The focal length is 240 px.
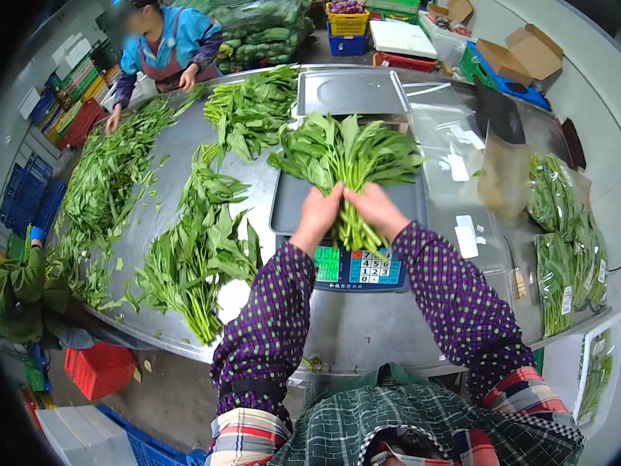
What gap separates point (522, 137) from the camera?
0.655 m

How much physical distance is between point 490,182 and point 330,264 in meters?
0.610

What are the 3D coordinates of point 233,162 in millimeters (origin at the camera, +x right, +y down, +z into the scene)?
(-256, -228, 731)

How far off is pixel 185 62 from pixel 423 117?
1.109m

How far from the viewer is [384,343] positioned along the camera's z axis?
1.677 ft

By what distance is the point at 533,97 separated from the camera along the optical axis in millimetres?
760

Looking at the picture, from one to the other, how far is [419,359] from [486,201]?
0.527 m

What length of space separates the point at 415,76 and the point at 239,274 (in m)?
1.047

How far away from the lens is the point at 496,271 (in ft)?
1.712

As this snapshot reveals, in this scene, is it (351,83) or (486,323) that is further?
(351,83)

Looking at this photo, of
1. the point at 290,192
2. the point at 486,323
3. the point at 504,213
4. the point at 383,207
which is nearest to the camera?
the point at 486,323

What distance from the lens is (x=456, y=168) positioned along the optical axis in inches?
25.05

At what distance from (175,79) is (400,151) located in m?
1.094

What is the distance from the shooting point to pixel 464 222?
0.588 m

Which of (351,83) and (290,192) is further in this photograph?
(351,83)

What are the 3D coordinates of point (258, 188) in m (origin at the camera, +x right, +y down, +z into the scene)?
(-0.153, -0.130, 0.683)

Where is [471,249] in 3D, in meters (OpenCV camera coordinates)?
(0.442, 0.049, 0.552)

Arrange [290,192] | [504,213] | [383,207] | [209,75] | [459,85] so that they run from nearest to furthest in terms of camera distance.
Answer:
[383,207], [290,192], [504,213], [459,85], [209,75]

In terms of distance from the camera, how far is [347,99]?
65.4cm

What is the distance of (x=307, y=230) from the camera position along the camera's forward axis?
378 millimetres

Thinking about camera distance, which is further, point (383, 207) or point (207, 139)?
point (207, 139)

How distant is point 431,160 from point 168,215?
875 millimetres

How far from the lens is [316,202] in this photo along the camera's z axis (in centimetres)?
41.0
